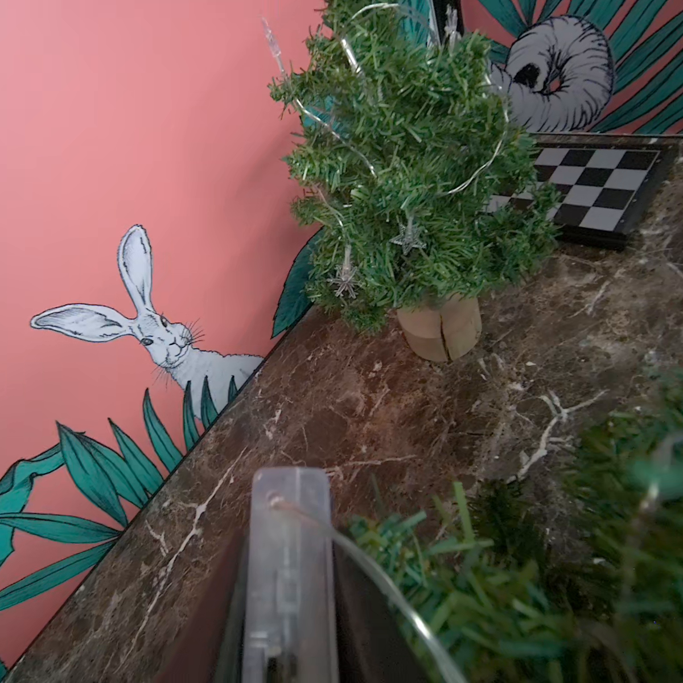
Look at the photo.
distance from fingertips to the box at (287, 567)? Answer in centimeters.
Around 1.9 centimeters.
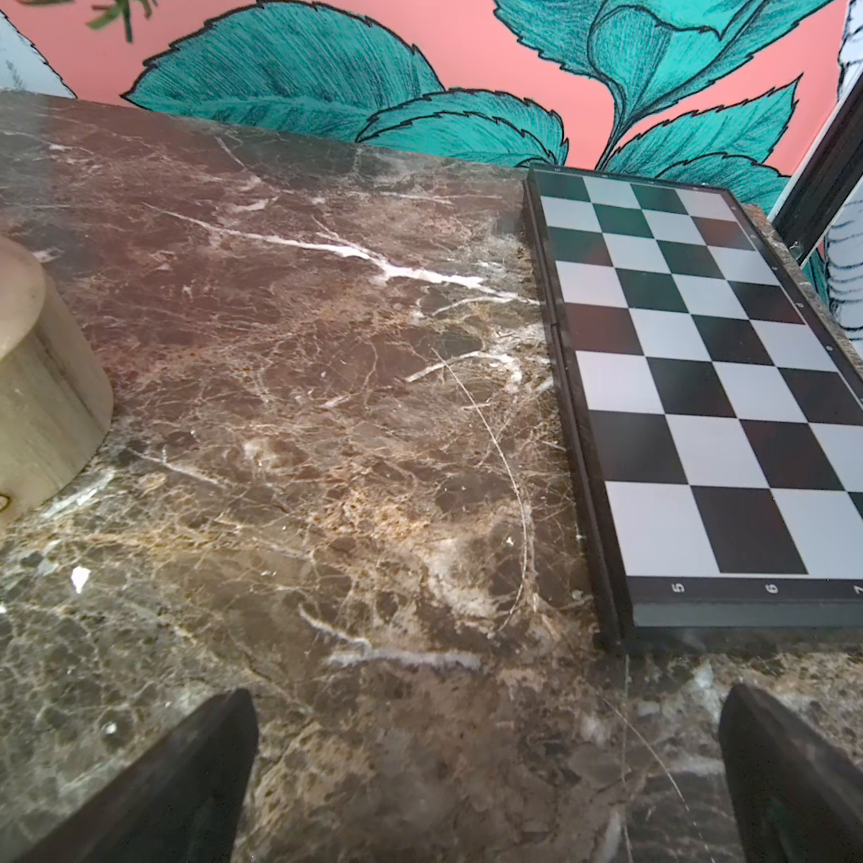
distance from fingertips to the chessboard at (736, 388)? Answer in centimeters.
Around 17.6 centimeters.
